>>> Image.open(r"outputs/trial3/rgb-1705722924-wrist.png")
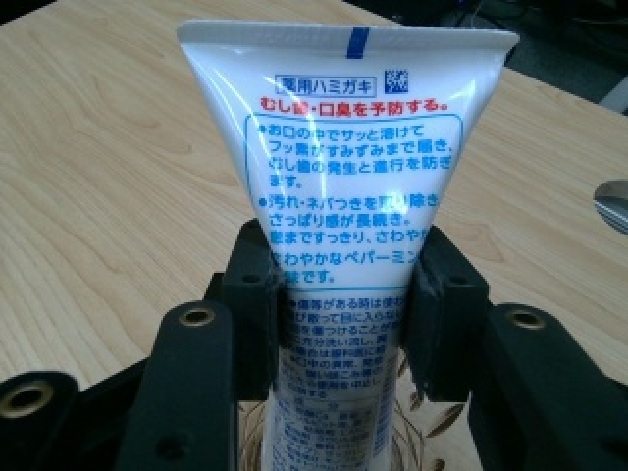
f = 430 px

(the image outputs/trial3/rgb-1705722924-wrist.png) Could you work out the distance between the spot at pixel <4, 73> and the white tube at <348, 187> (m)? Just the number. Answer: 0.425
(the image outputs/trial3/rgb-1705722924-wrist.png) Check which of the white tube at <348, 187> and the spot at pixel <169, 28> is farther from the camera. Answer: spot at pixel <169, 28>
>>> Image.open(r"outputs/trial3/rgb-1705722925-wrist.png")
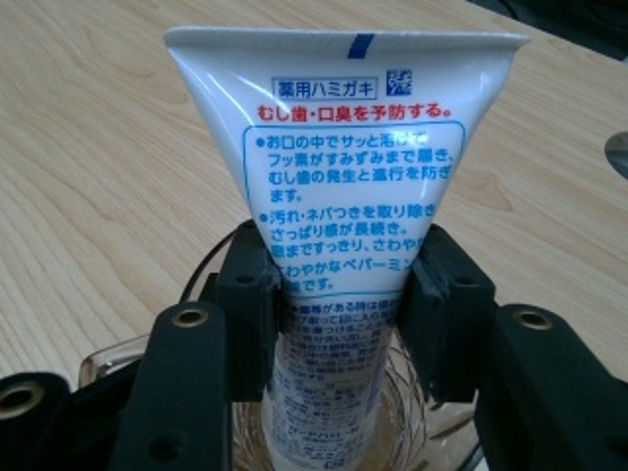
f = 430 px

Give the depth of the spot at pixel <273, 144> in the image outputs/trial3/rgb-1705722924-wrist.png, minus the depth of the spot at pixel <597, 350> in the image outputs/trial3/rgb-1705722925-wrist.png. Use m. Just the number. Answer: -0.117
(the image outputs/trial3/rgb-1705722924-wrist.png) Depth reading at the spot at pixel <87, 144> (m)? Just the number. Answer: 0.314
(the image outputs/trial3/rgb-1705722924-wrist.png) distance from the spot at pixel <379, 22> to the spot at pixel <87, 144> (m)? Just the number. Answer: 0.281
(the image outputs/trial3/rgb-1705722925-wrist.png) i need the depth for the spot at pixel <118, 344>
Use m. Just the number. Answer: 0.196
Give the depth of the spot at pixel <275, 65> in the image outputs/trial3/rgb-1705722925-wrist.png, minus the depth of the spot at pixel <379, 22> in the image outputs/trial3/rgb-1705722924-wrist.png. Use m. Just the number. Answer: -0.328
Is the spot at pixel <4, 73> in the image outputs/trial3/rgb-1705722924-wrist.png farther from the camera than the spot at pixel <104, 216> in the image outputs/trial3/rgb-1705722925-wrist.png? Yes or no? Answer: yes
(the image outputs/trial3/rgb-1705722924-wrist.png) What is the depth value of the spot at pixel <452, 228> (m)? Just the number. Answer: 0.264
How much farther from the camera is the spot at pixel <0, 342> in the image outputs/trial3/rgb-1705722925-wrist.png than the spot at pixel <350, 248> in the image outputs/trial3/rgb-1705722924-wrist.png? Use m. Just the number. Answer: 0.116
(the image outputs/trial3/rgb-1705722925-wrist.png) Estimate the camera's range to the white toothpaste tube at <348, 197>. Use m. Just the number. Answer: 0.081
